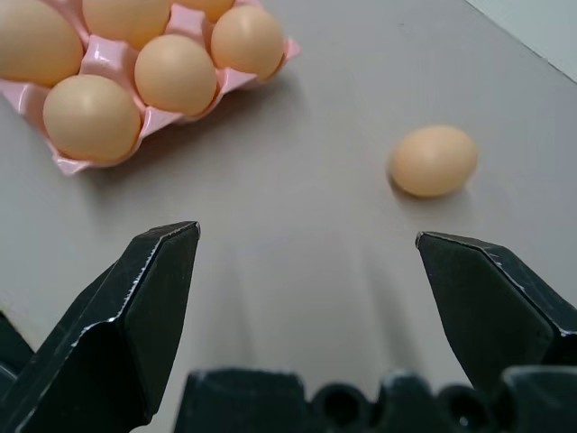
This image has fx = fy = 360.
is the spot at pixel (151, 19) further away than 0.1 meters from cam Yes.
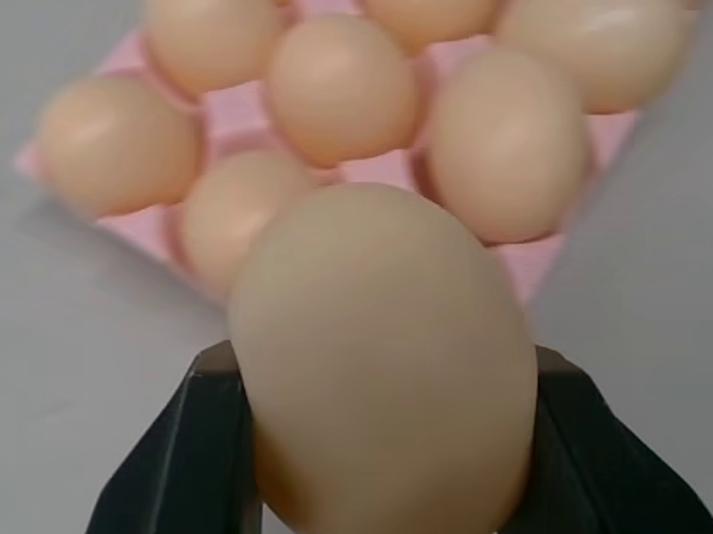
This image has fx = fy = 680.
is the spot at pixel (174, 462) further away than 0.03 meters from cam Yes.
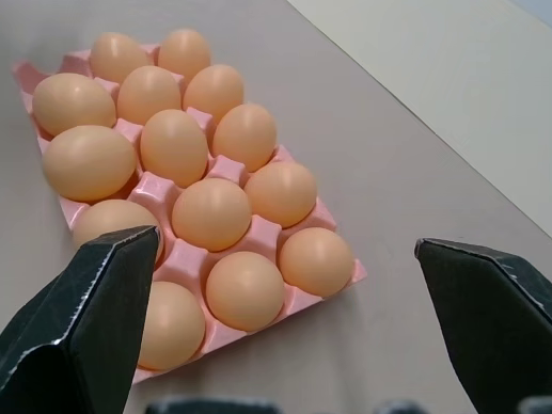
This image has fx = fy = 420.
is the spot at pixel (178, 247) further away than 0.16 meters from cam Yes.
